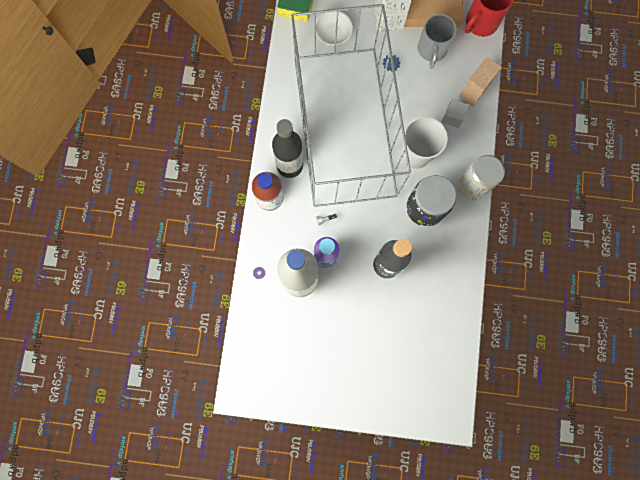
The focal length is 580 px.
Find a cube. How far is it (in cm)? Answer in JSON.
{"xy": [455, 113], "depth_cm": 126.4}
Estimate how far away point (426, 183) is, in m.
1.159
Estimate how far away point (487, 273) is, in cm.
211.9
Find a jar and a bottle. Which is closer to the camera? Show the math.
Jar: pixel (431, 200), depth ≈ 115.3 cm
Bottle: pixel (298, 272), depth ≈ 98.8 cm
Depths: 98.8 < 115.3
Closer: bottle
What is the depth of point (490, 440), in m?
2.015
